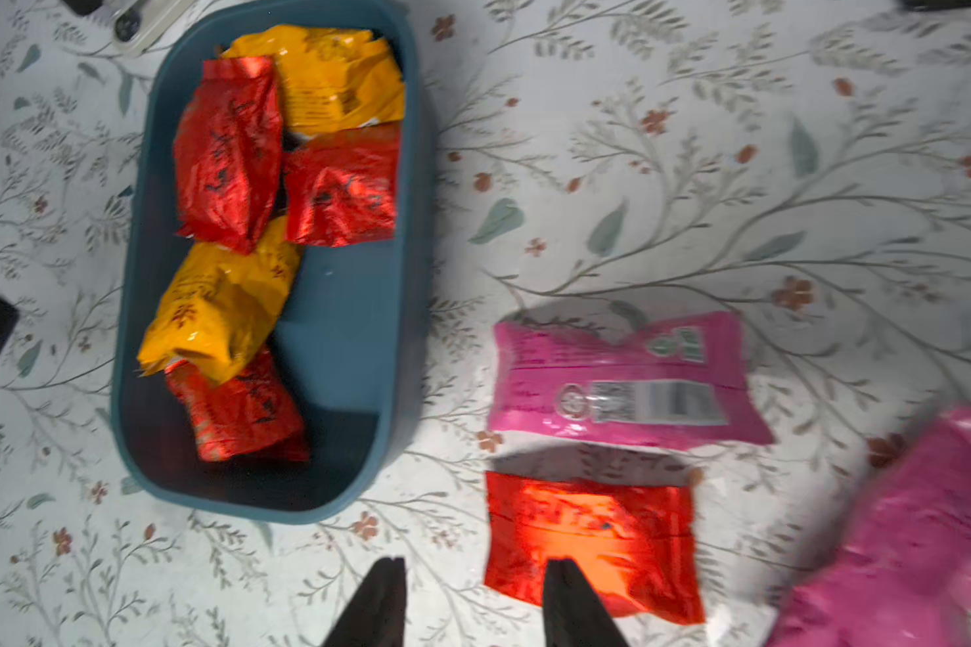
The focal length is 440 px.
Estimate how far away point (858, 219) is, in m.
0.208
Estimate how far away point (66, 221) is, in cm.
35.5
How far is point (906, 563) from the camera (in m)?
0.160
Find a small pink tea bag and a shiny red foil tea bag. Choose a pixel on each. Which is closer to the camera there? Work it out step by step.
Small pink tea bag: at (657, 390), depth ≈ 17.3 cm
Shiny red foil tea bag: at (613, 527), depth ≈ 19.8 cm
Comparison: 17.3 < 19.8
Closer to the camera: small pink tea bag
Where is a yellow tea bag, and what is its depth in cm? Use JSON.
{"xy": [224, 297], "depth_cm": 23.5}
